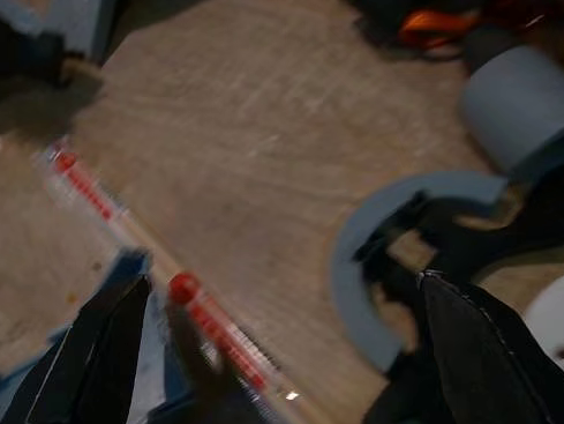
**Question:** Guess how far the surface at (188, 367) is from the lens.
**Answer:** 145 mm

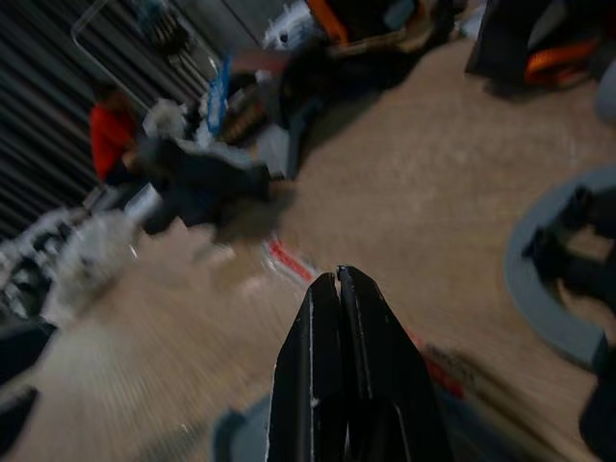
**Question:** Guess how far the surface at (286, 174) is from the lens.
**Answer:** 311 mm

